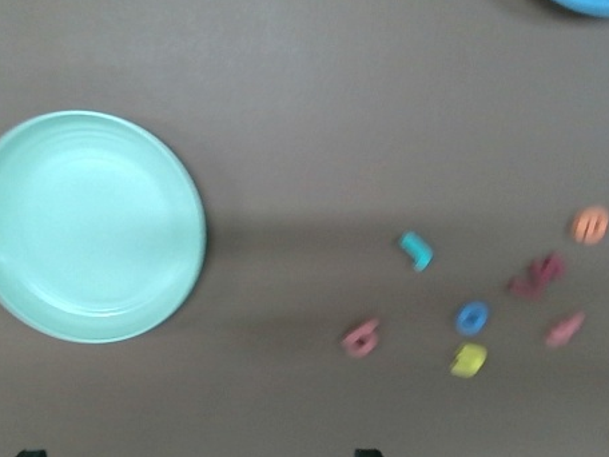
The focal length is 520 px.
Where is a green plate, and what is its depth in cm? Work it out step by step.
Location: (87, 231)
Edges: (85, 111), (85, 341)
Span in the image = 341 - 111 = 230 px
Physical span: about 19.6 cm
Distance = focal length * physical span / span in the image = 520 * 19.6 / 230 = 44.3 cm
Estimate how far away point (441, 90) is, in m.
0.419
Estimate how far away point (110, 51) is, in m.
0.418
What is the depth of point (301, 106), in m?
0.425
